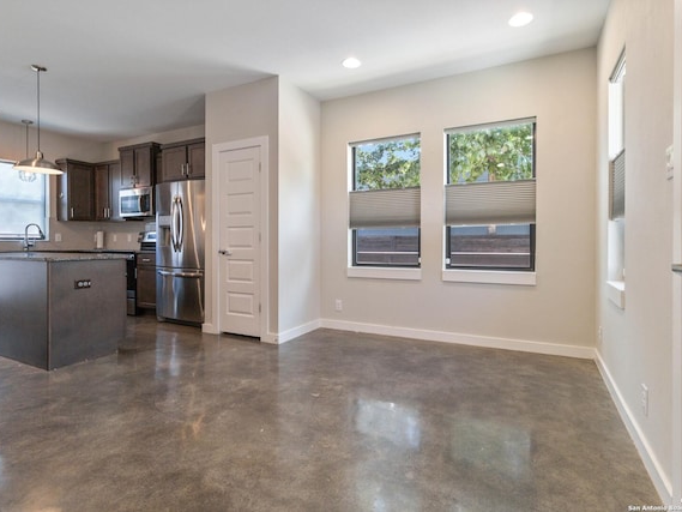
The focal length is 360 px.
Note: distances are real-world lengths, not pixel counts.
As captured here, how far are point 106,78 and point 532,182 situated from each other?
186 inches

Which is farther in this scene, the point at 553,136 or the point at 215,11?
the point at 553,136

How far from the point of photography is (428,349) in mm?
3684

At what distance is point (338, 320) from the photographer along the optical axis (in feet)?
15.0

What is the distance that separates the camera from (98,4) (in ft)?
9.04

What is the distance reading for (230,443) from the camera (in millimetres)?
1969

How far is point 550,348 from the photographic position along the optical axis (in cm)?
346

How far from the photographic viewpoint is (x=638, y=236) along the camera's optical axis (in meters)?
1.93

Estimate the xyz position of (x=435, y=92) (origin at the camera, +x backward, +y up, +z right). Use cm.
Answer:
(-396, 182, 106)

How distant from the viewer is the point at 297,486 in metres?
1.62

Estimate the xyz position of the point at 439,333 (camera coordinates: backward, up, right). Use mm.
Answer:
(-3991, -876, 1108)

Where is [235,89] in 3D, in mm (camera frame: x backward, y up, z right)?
(-4208, 1952, -1232)

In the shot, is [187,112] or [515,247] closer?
[515,247]

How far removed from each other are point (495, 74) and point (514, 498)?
372cm

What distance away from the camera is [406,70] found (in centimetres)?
378

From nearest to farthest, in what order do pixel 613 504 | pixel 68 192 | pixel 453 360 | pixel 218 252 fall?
1. pixel 613 504
2. pixel 453 360
3. pixel 218 252
4. pixel 68 192

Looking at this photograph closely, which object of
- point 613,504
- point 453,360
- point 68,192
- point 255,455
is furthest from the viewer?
point 68,192

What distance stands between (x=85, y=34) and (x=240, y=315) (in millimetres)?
3032

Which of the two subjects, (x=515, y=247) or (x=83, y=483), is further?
(x=515, y=247)

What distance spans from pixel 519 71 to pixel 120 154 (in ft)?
19.0

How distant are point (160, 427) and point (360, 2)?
10.6ft

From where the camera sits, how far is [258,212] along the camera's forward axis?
13.4 feet

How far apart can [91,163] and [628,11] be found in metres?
7.31
